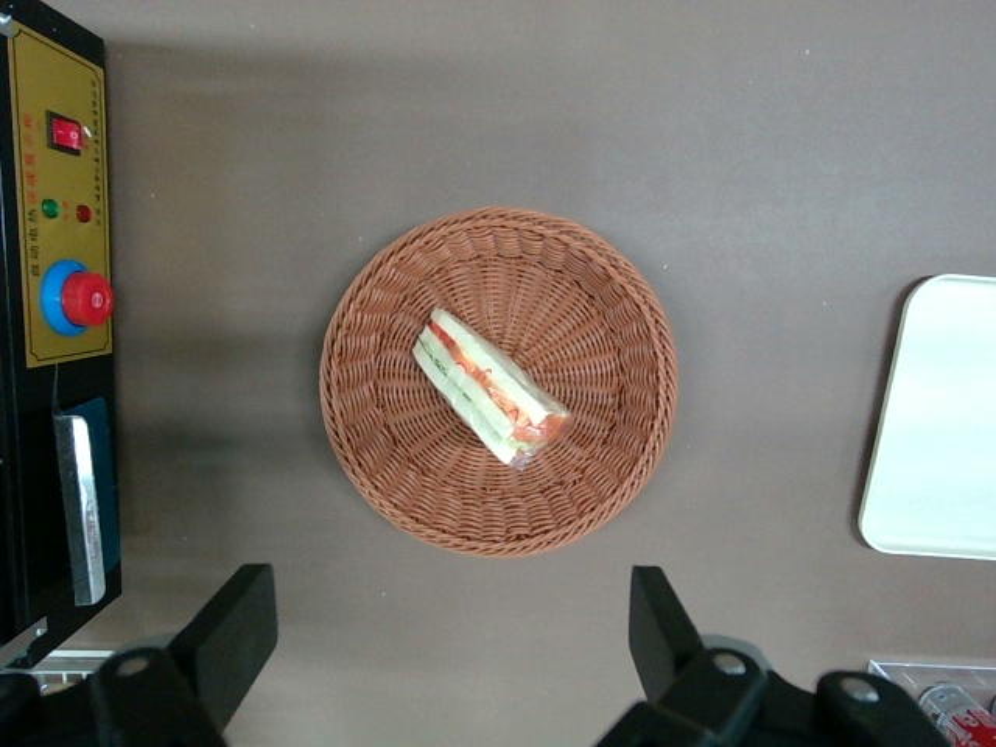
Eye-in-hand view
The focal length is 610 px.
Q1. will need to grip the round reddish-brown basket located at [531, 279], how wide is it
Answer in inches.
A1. 11.5 inches

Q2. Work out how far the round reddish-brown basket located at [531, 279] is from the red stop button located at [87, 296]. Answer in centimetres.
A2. 34.4 centimetres

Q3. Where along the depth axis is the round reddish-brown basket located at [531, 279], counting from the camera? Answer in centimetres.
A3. 51.9 centimetres

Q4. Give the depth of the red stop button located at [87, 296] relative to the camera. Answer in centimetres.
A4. 45.0 centimetres

